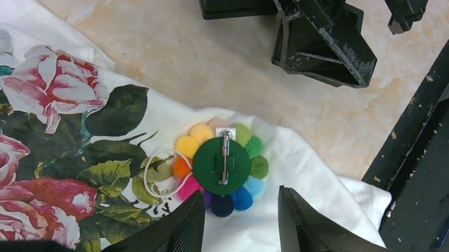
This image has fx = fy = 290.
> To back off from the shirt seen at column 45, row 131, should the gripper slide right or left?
right
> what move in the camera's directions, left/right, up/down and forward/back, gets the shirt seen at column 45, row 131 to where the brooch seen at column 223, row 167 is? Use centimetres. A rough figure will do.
10 to the right; 2 down; 5 forward
